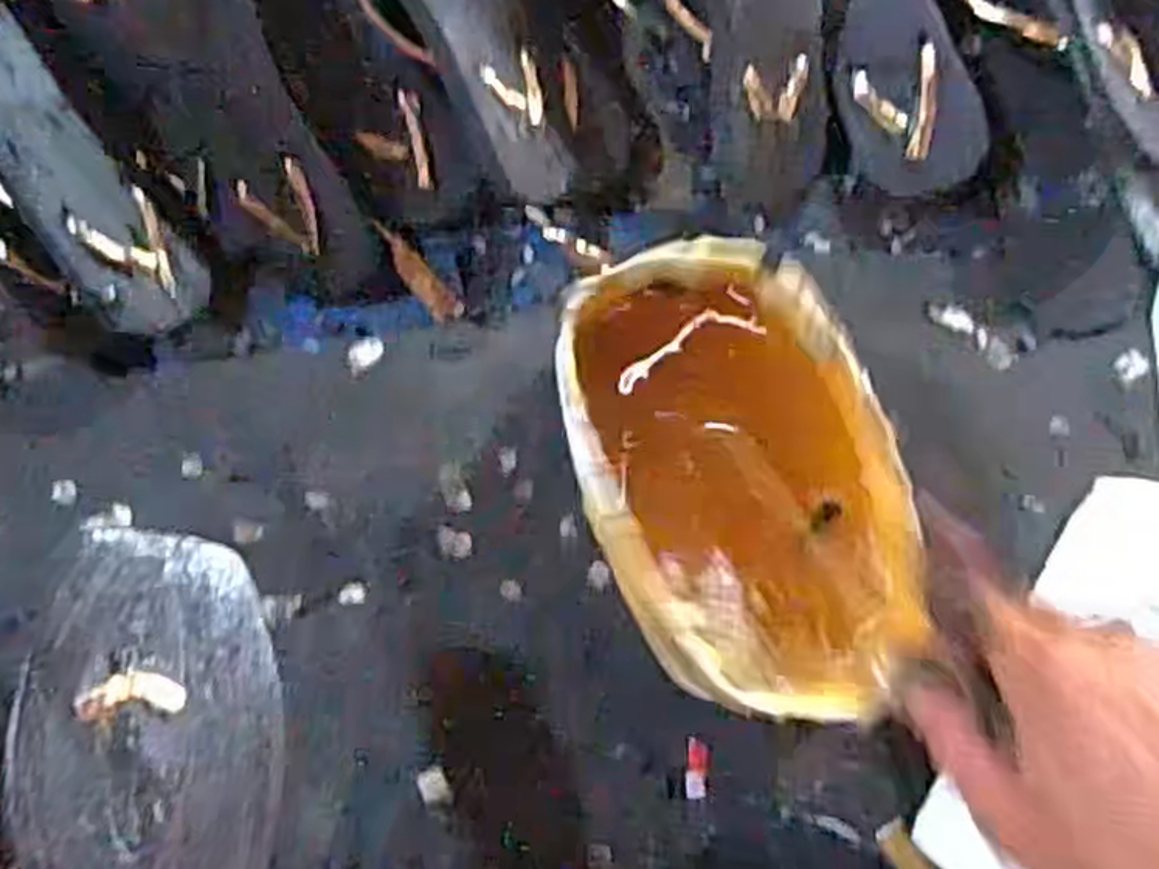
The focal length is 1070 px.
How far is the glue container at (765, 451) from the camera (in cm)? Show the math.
Edges: (671, 241), (832, 724)
Physical size ≈ 22.0 cm
Size in the image = √((832 - 671)² + (724 - 241)²) = 509 px
Distance from the camera = focal length × physical size / size in the image = 1070 × 22.0 / 509 = 46.2 cm
